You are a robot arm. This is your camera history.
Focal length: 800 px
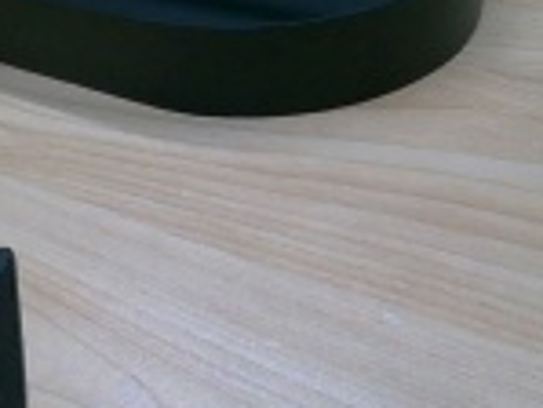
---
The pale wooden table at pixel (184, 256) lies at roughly 0.20 metres from the camera.
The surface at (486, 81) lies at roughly 0.25 metres from the camera.
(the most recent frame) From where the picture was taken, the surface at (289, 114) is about 0.24 metres away.
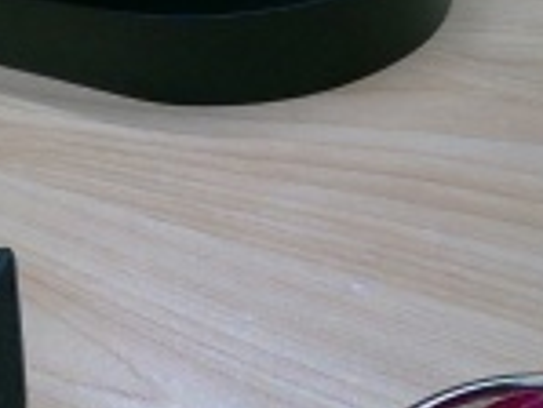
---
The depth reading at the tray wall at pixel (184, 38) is 0.24 metres.
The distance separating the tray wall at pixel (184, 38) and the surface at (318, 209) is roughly 0.07 metres.
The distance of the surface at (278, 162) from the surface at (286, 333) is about 0.06 metres.
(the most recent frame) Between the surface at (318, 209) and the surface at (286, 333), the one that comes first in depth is the surface at (286, 333).
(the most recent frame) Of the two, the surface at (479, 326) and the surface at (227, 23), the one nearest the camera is the surface at (479, 326).
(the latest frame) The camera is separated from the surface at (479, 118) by 0.24 metres.
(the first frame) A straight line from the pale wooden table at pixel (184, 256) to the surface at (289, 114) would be 0.07 metres long.
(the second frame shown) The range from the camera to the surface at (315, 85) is 0.25 metres.
